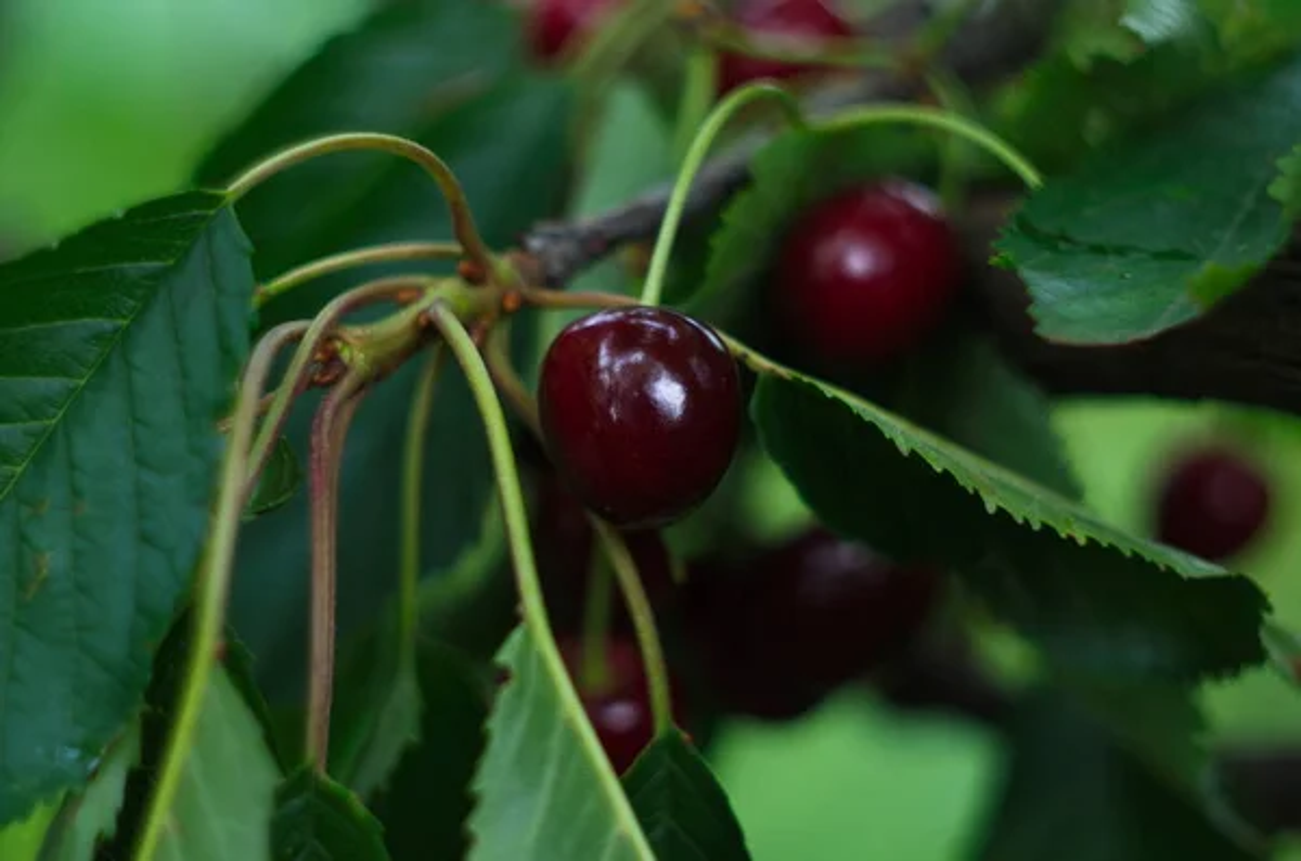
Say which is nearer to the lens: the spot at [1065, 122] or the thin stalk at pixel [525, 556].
the thin stalk at pixel [525, 556]
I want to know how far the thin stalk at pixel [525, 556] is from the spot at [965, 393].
~3.1 inches
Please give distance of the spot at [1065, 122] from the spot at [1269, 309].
~1.3 inches
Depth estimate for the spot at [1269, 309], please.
~10.3 inches
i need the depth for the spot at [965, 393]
~11.7 inches
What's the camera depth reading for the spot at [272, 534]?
~11.9 inches
